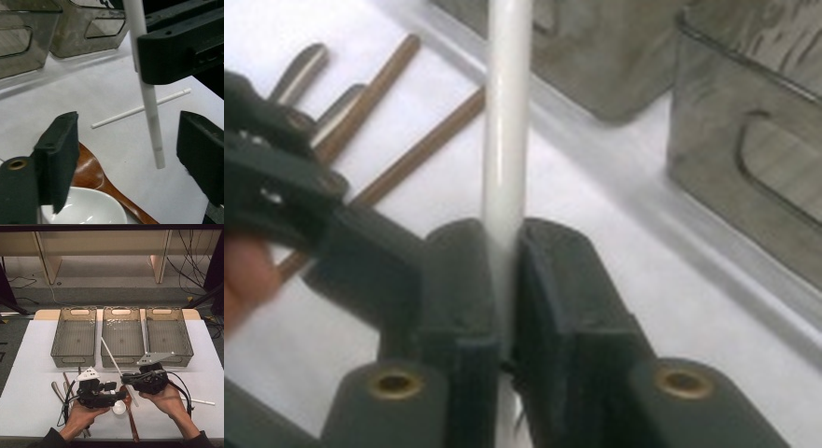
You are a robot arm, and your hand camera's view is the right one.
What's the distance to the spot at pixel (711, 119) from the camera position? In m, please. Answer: 0.236 m
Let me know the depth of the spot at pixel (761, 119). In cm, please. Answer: 22.0 cm
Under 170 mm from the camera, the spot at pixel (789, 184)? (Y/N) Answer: N
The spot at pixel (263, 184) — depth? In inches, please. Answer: 5.6 in
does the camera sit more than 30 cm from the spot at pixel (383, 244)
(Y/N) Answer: N
